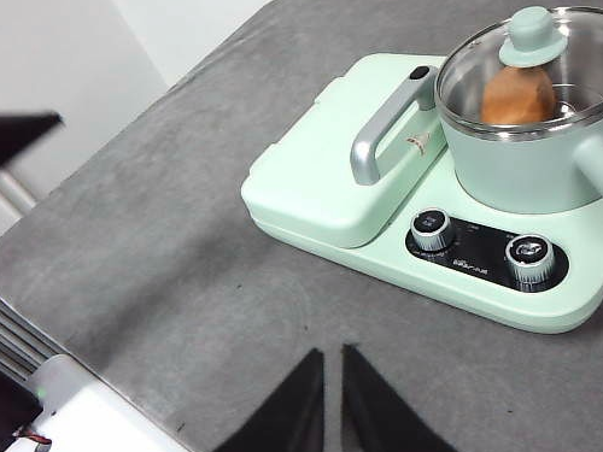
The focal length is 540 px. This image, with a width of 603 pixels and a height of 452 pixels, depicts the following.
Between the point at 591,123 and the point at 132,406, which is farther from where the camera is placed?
the point at 132,406

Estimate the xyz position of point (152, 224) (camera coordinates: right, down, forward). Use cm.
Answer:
(-19.7, -0.1, 73.5)

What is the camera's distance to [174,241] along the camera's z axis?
69.1 centimetres

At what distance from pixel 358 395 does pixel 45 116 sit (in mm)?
400

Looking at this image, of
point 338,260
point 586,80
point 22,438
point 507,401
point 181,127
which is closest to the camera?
point 507,401

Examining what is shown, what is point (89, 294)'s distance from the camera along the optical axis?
68.4 centimetres

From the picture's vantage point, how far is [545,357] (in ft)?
1.337

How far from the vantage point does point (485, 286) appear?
40.9 centimetres

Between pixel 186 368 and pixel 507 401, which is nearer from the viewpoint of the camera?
pixel 507 401

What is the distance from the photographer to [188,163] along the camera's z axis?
808 mm

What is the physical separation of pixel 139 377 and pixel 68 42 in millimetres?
1168

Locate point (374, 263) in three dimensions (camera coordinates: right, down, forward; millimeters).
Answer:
(64, 33, 474)

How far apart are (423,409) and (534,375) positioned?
0.088 meters

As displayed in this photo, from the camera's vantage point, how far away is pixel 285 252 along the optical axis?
1.973ft

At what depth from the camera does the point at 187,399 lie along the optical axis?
51.5 centimetres

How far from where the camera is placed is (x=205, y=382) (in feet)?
1.707

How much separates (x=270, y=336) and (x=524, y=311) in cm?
24.2
